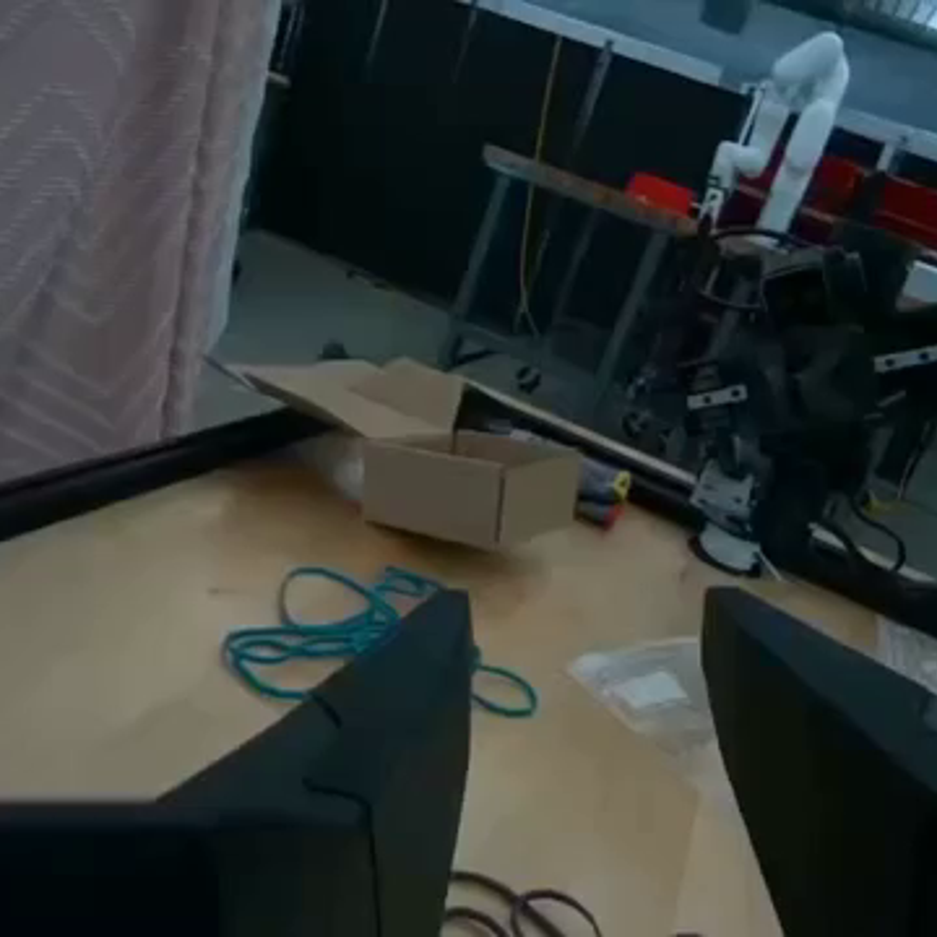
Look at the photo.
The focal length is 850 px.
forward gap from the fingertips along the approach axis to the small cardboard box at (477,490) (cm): 36.9
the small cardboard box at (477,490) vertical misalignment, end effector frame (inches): 4.8 down
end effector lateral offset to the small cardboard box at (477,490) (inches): 1.3 to the left
